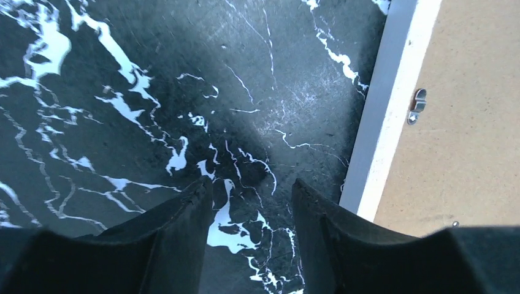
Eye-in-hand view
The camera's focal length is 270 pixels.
- Which side of the fingers is the plain brown backing board at (454, 180) on, and how far over?
- right: 0.156m
- lateral offset of the metal clip at (419, 100) from the gripper fingers?
- right: 0.108m
- how far forward along the gripper's pointing direction is the metal clip at (419, 100) relative to the finger tips
- about 0.050m
